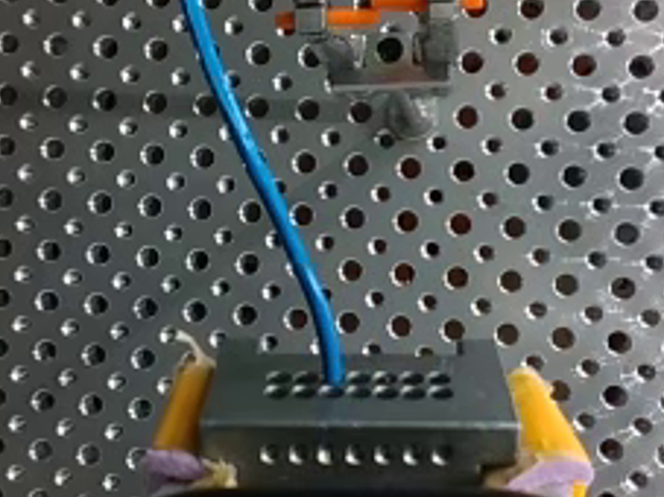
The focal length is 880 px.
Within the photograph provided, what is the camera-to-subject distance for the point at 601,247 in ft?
1.037

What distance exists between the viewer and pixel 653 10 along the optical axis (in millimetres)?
317

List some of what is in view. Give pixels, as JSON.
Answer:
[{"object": "blue cable", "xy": [238, 138]}, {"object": "small grey connector", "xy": [355, 393]}, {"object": "post", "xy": [375, 36]}]

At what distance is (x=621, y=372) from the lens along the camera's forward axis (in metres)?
0.316

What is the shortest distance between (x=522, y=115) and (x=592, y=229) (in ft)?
0.163

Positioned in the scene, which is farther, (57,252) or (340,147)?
(57,252)

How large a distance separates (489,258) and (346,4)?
10.8 centimetres

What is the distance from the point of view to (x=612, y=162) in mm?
315

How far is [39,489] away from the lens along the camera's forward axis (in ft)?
1.157

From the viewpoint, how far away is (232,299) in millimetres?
339

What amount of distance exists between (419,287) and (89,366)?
13.4 cm

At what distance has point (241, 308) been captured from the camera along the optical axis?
13.38 inches

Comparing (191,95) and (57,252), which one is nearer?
(191,95)

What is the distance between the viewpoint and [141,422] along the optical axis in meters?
0.346

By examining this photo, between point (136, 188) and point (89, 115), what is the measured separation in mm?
33

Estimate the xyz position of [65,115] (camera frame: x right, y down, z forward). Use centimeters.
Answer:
(-10.2, -5.1, 34.1)

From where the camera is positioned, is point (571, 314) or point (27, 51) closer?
point (571, 314)

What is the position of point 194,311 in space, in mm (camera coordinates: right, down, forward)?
(-54, 25, 349)
